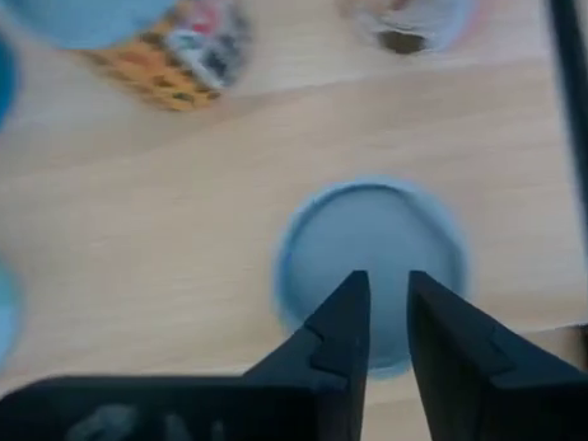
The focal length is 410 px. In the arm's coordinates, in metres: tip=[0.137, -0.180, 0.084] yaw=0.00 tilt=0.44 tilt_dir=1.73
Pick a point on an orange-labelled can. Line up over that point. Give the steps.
Orange-labelled can: at (190, 40)
Where the gripper would land: (391, 272)
Gap right in the picture: about -0.068 m
Gap up in the picture: about 0.080 m
Picture right, in the arm's axes = (cos(yaw), sin(yaw)) = (cos(0.00), sin(0.00)) = (1.000, 0.000)
Picture up, in the arm's axes = (-sin(yaw), cos(yaw)) = (0.000, 1.000)
Move = gap right * picture right + gap up * picture up = -0.068 * (1.000, 0.000) + 0.080 * (0.000, 1.000) = (-0.068, 0.080) m
New position = tip + move = (0.137, -0.180) + (-0.068, 0.080) = (0.069, -0.100) m
Length of the move = sqrt((-0.068)^2 + 0.080^2) = 0.105 m
Already lined up (within 0.02 m)? 0.105 >= 0.02, so no
